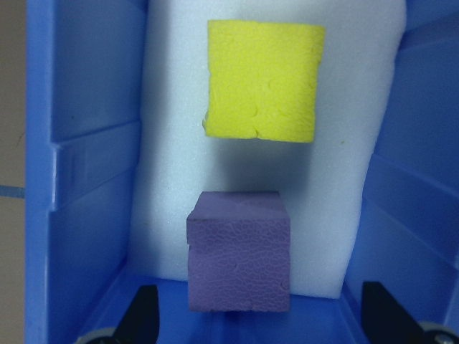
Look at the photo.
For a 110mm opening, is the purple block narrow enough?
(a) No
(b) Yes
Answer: b
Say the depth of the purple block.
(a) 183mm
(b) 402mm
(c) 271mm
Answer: a
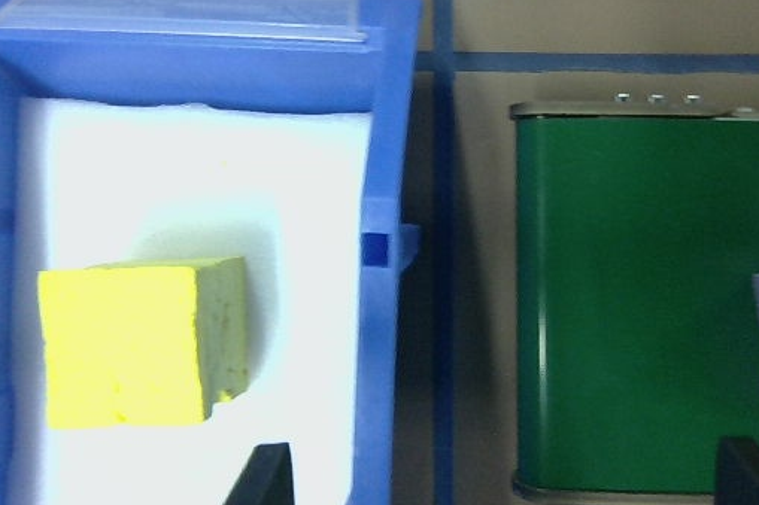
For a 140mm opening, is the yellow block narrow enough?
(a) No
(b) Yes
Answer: b
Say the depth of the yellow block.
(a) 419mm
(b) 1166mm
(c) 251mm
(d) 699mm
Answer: c
